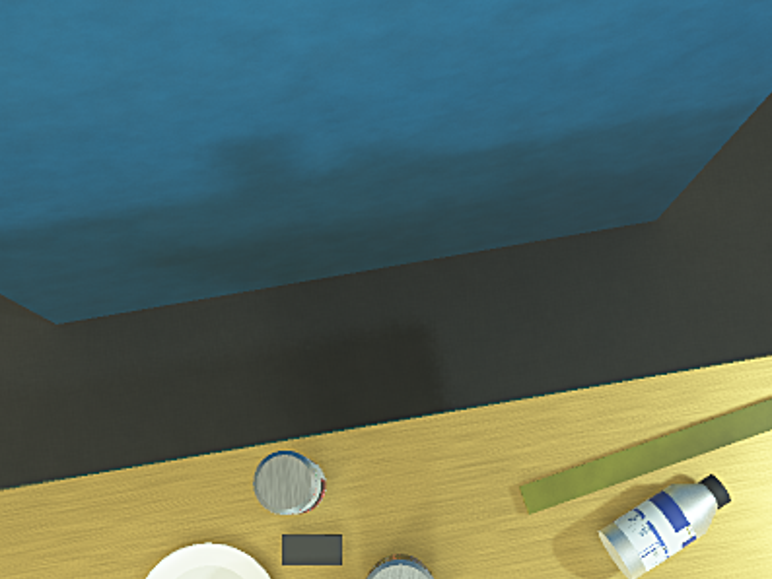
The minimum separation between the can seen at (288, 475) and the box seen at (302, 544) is 0.8 inches.
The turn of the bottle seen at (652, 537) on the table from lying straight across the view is 32°.
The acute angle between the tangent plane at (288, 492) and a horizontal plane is 0°.
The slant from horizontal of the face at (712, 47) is 90°.
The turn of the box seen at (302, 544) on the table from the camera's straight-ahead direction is 87°.
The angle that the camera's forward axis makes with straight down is 11°.
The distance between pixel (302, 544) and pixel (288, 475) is 5.3 inches.
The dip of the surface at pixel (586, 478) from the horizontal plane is 1°.
